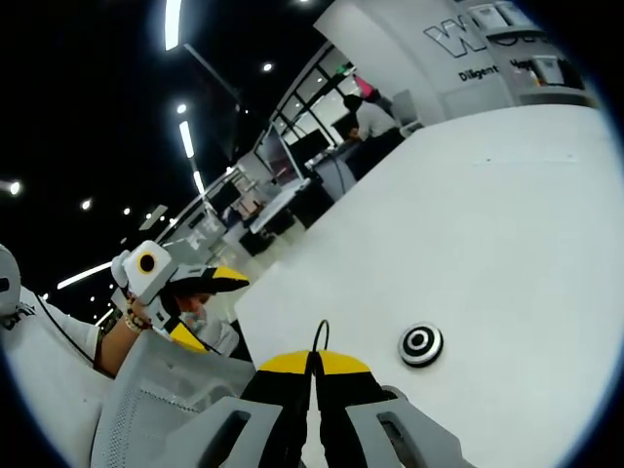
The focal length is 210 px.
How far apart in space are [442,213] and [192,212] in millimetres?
5141

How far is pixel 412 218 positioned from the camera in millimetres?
336

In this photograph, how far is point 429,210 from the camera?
32.1 centimetres

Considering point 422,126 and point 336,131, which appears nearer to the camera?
point 422,126

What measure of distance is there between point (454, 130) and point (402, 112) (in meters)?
1.510

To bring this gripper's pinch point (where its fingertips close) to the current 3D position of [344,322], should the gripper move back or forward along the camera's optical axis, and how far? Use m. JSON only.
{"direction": "forward", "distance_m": 0.131}

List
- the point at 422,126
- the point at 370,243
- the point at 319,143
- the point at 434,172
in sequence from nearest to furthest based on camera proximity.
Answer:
1. the point at 370,243
2. the point at 434,172
3. the point at 422,126
4. the point at 319,143

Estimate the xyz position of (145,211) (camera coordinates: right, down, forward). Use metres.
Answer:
(-3.579, -0.784, 3.230)

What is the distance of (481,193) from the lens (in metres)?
0.254

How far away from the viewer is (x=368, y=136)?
5.953 feet

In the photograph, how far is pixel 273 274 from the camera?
53.6 cm

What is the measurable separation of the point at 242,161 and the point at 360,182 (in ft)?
14.988

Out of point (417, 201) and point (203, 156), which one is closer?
point (417, 201)

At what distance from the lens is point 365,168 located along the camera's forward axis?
6.281 feet

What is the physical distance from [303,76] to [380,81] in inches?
76.02

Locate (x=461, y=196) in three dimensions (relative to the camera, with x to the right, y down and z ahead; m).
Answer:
(0.257, -0.090, 0.285)

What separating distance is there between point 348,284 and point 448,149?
50.1 cm

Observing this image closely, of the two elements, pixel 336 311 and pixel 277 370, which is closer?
pixel 277 370

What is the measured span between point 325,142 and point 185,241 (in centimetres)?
379.7

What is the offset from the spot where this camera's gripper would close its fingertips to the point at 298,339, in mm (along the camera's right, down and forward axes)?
(-27, 74, 157)

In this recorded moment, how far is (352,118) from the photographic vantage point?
2.690 m

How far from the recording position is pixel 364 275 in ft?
1.008

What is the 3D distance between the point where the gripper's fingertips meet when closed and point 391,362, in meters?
0.100

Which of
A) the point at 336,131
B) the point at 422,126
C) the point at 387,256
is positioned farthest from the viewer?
the point at 336,131

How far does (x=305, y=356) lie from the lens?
0.089m

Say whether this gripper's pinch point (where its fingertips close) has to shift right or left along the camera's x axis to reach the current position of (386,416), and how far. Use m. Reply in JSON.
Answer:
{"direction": "right", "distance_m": 0.019}

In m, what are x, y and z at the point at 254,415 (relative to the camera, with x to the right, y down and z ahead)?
(-0.017, 0.049, 0.043)
